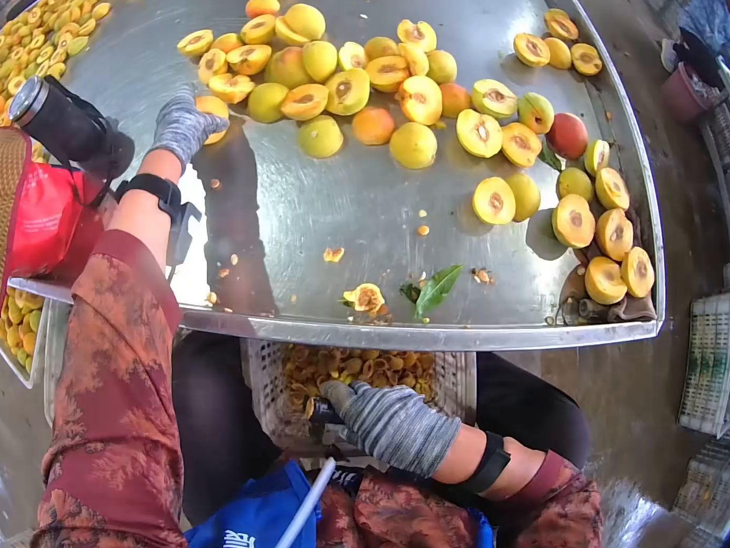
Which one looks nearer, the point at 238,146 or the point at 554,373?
the point at 238,146

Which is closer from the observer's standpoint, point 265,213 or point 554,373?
point 265,213

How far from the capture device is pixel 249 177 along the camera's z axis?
37.1 centimetres

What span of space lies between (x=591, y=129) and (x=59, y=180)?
0.815 metres

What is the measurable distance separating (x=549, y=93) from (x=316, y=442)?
0.656 meters

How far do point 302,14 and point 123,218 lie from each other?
37.7 cm

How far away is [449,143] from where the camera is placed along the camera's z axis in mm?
388

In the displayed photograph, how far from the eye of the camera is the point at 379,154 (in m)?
0.384

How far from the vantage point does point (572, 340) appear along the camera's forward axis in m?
0.316

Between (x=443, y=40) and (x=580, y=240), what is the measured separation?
14.06 inches

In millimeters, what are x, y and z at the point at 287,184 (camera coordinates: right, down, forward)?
(-91, -107, 373)

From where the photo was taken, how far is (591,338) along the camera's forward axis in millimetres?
313

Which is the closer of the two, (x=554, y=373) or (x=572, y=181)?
(x=572, y=181)

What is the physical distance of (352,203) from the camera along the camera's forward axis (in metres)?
0.376

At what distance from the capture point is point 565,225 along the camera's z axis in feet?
1.116

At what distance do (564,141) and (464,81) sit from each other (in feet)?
0.546

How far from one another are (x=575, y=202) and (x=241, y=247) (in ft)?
1.375

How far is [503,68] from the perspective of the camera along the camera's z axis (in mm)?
401

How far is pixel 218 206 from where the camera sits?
1.196ft

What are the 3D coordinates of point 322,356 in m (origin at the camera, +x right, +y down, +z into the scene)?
(-0.083, 0.166, 0.638)

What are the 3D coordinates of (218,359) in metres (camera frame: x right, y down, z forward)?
(-0.182, 0.111, 0.373)
